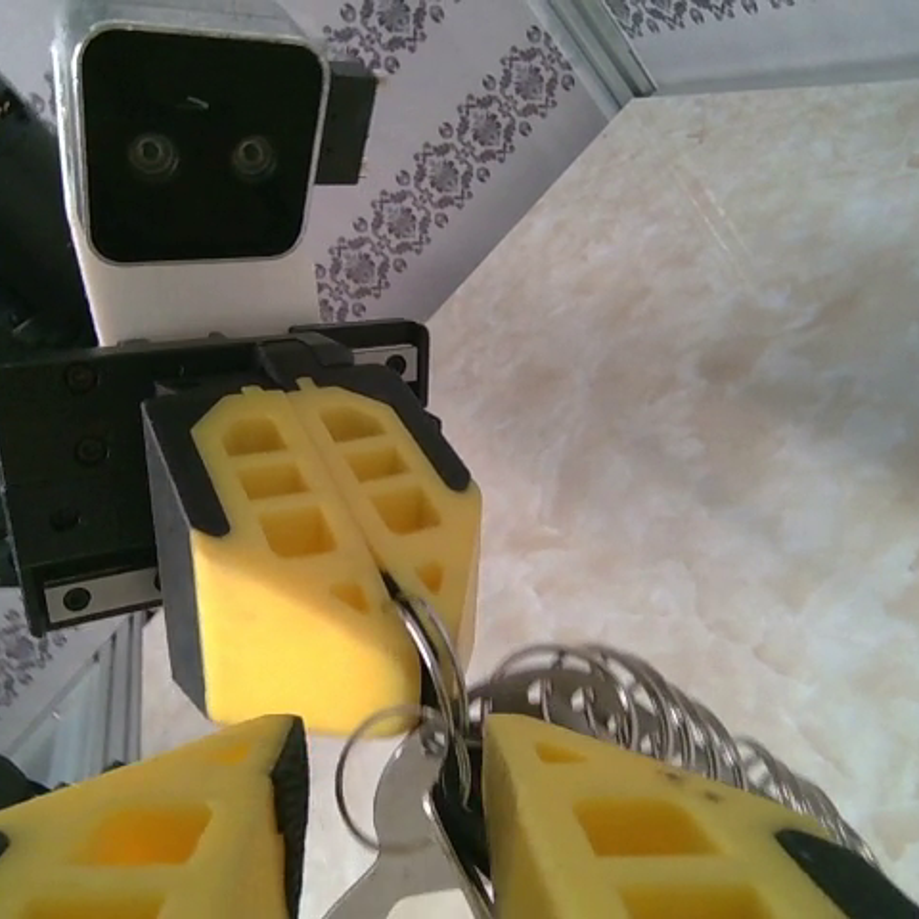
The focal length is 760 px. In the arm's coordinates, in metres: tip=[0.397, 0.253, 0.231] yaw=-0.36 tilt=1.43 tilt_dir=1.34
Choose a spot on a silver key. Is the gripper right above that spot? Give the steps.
Silver key: at (403, 818)
Where the gripper would land: (471, 800)
Gap right in the image: about -0.013 m
Gap up in the image: about 0.003 m
Image right, in the arm's axes = (cos(yaw), sin(yaw)) = (cos(-0.36), sin(-0.36)) = (0.936, -0.352)
Image up, in the arm's axes = (-sin(yaw), cos(yaw)) = (0.352, 0.936)
Move = gap right * image right + gap up * image up = -0.013 * (0.936, -0.352) + 0.003 * (0.352, 0.936) = (-0.011, 0.007) m
Target = tip + move = (0.397, 0.253) + (-0.011, 0.007) = (0.386, 0.260) m
Length of the move = sqrt((-0.011)^2 + 0.007^2) = 0.013 m
Lined up (within 0.02 m)? 0.013 < 0.02, so yes
